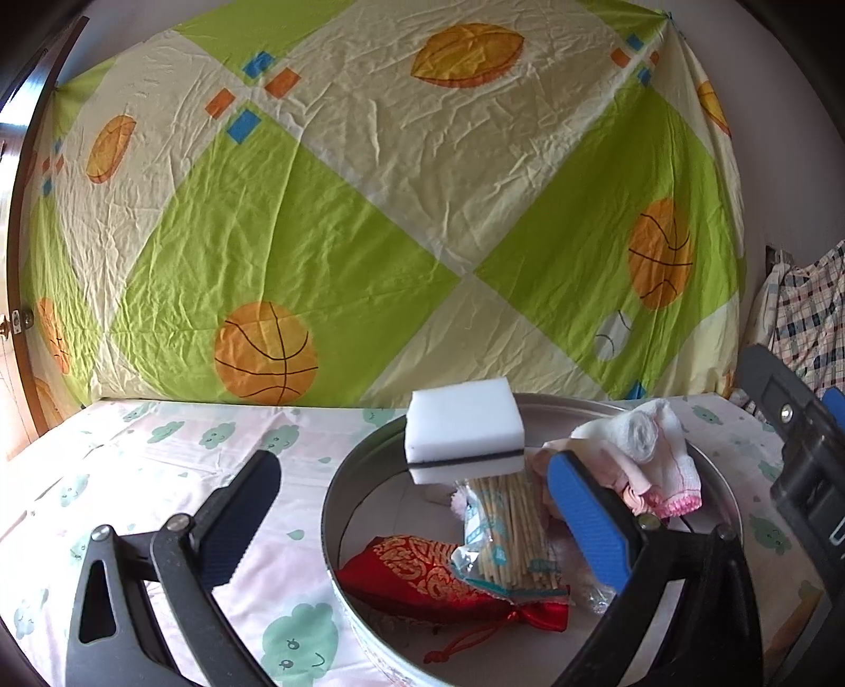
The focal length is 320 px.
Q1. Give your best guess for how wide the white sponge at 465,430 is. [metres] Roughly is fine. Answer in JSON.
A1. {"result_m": 0.06}

